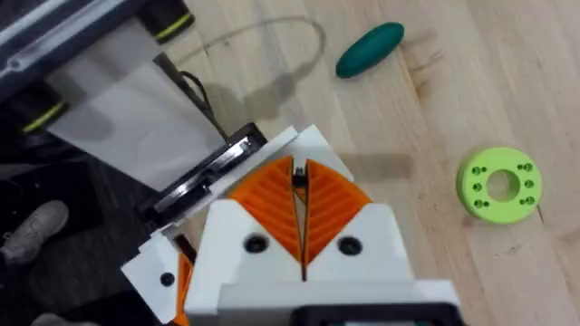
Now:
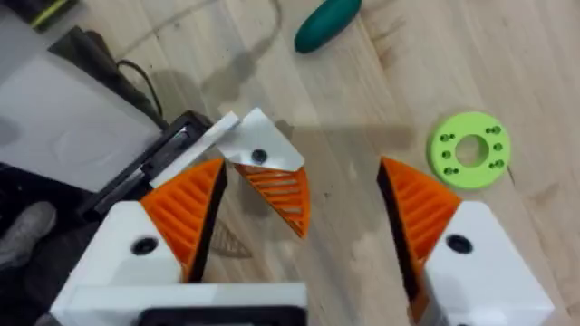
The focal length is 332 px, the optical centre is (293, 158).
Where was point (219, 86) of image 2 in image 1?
[260, 103]
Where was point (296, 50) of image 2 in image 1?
[337, 75]
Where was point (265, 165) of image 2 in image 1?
moved
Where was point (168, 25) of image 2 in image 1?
[218, 43]
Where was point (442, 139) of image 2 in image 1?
[474, 171]
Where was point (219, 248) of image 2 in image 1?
hidden
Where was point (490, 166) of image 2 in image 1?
[521, 202]
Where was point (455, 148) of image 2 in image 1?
[486, 181]
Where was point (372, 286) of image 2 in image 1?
hidden
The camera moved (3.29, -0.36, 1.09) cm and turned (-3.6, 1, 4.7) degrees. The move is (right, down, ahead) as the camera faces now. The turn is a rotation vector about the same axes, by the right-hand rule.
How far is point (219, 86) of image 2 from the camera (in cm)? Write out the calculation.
In image 1: (260, 103)
Lens distortion: small
With the camera's turn undone = (260, 103) rotated by (3.6, -1, -4.7) degrees = (248, 84)
Shift in x = 248 - 219 = 29 px
Pixels from centre = 248 - 293 = -45 px
Depth = (focal length * move right - pixels from centre * move ahead) / shift = (332 * 3.29 - (-45) * 1.09) / 29 = (1092.28 - (-49.05)) / 29 = 1141.33 / 29 = 39.4 cm
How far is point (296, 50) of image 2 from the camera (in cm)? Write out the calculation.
In image 1: (337, 75)
Lens distortion: small
With the camera's turn undone = (337, 75) rotated by (3.6, -1, -4.7) degrees = (324, 49)
Shift in x = 324 - 296 = 28 px
Pixels from centre = 324 - 293 = 31 px
Depth = (focal length * move right - pixels from centre * move ahead) / shift = (332 * 3.29 - 31 * 1.09) / 28 = (1092.28 - 33.79) / 28 = 1058.49 / 28 = 37.8 cm
